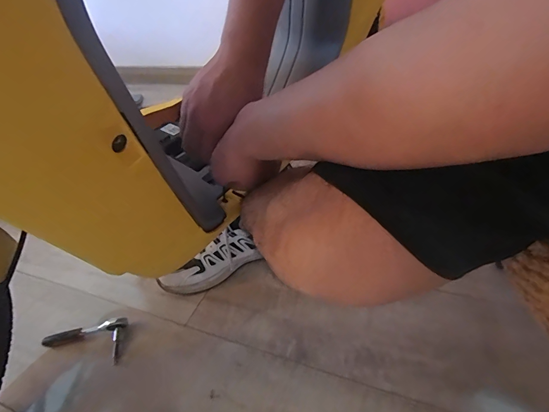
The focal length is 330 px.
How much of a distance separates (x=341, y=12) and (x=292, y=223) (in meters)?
0.525

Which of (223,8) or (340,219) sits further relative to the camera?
(223,8)

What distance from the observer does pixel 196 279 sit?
61.3cm

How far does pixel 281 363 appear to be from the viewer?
500 mm

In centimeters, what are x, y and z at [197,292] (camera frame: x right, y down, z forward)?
(-14.5, 16.3, 62.3)

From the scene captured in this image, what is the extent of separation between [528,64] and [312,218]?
0.129 metres

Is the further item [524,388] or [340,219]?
[524,388]

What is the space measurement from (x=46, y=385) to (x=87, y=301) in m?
0.161

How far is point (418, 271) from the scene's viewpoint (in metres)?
0.199

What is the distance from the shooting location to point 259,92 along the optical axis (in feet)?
1.244

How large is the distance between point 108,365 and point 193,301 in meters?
0.163

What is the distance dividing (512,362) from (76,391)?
0.630 m

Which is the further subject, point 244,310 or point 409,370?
point 244,310

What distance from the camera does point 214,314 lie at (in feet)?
1.887

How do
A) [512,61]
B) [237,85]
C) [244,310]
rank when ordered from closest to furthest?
[512,61], [237,85], [244,310]

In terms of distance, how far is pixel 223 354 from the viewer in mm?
520

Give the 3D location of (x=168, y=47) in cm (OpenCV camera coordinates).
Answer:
(-44.7, -66.6, 138.9)

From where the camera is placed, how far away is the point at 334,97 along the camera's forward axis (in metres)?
0.193

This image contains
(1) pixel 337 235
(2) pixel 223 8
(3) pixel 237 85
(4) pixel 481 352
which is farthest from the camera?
(2) pixel 223 8

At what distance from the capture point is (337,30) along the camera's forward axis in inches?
23.81

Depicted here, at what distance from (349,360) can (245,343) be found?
163 mm

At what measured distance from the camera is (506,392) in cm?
43.0

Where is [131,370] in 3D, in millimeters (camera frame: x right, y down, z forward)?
(-221, 254, 510)
